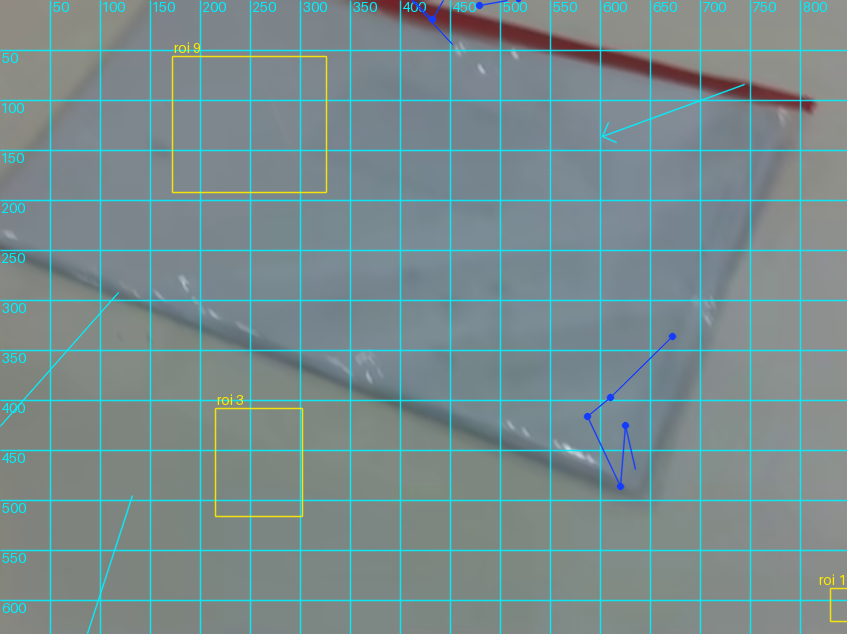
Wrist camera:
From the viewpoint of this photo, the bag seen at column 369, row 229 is 60.7 cm away.
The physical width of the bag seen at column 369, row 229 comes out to 31.4 cm.
